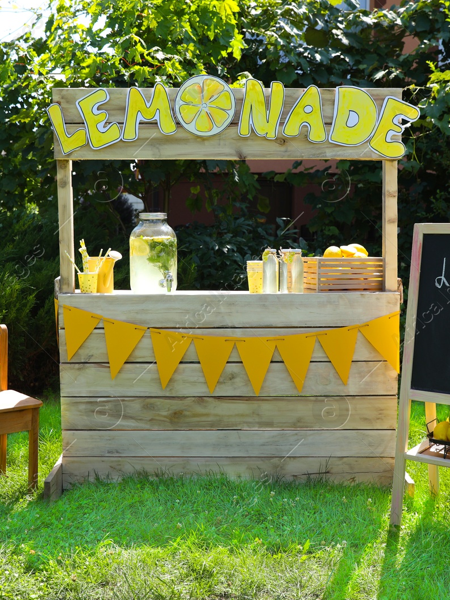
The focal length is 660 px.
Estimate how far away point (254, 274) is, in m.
3.475
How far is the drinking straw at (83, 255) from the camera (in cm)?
341.1
